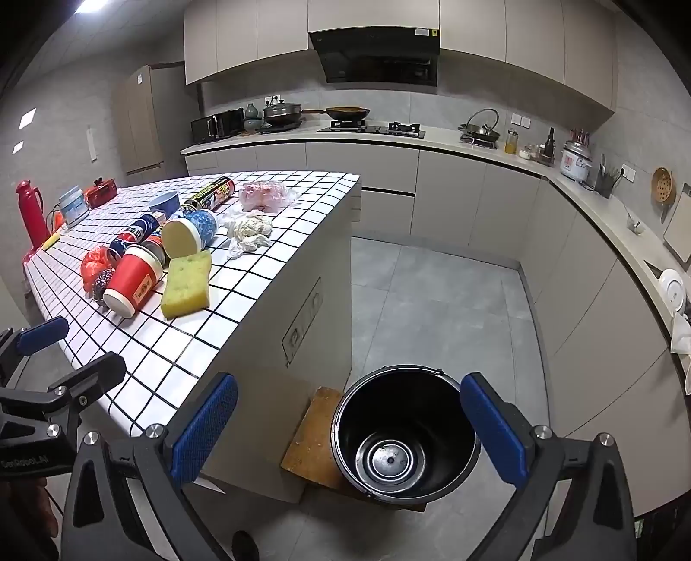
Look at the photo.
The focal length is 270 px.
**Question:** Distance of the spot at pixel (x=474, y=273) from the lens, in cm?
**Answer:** I'd estimate 170.3cm.

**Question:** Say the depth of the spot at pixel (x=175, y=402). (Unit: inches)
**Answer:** 7.6in.

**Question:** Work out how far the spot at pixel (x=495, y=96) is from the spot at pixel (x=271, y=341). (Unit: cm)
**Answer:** The distance is about 221.2cm.

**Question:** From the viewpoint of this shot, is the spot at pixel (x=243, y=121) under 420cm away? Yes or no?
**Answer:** yes

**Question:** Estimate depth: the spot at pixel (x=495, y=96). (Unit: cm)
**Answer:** 132.5cm, roughly.

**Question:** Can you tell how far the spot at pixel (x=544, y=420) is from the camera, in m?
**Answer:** Approximately 0.914m.

